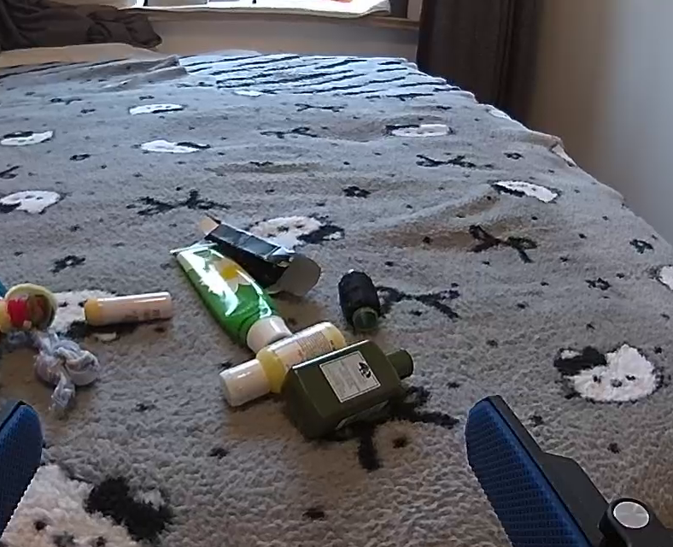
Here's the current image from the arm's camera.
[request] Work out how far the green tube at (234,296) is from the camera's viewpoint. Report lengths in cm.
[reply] 39.1 cm, roughly.
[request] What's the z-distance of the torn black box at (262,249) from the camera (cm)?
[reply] It's 42.0 cm away.
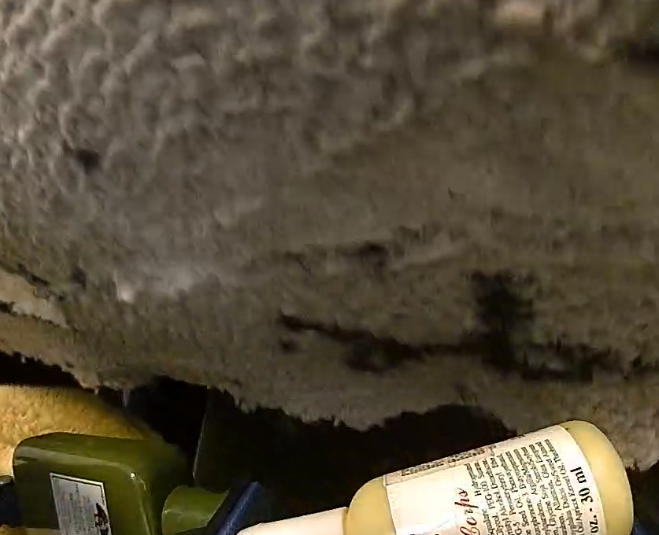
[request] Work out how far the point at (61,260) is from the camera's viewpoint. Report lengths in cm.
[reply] 13.4 cm, roughly.
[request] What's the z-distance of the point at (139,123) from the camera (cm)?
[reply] It's 7.7 cm away.
